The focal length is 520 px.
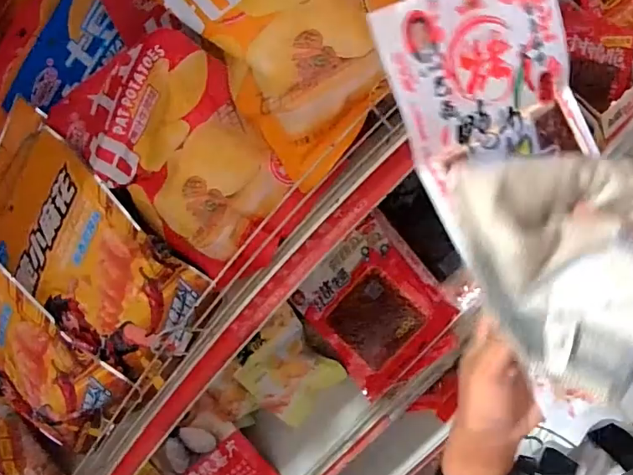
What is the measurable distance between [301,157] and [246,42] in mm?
89

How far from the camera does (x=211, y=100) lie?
36.6cm

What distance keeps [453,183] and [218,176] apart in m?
0.17

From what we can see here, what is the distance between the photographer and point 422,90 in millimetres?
258

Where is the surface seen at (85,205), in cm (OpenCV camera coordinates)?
(-18.6, -2.3, 37.7)

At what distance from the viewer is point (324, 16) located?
1.115 ft

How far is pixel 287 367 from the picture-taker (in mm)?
670

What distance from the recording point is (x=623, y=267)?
22.5cm

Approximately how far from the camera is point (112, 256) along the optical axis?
0.39 m

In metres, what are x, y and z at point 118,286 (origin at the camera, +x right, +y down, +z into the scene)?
(-0.162, 0.037, 0.390)

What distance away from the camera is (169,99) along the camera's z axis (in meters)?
0.35

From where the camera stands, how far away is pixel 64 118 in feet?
1.28

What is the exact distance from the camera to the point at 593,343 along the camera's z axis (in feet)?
0.71

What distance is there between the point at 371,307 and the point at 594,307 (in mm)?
441

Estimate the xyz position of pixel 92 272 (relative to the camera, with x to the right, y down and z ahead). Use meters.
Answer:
(-0.182, 0.026, 0.384)
